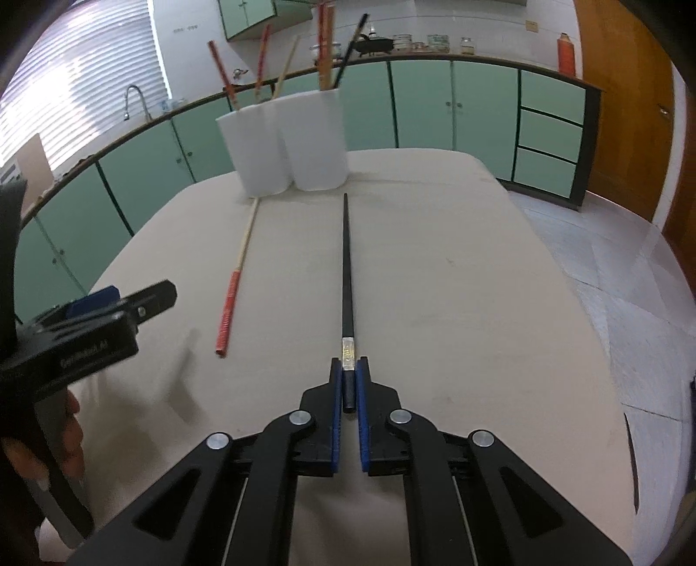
Measured from the camera, the spot at (416, 303) is 164 mm away.
Measured from the camera, the spot at (173, 406) is 132 mm away.
Measured from the camera, the spot at (532, 304) is 148 mm away.
Measured from the camera, the spot at (557, 400) is 101 mm away.
Measured from the camera, the spot at (149, 432) is 119 mm away.
Measured from the camera, the spot at (188, 197) is 415 mm away.
The distance between the lens and the spot at (422, 114) is 1246 mm.
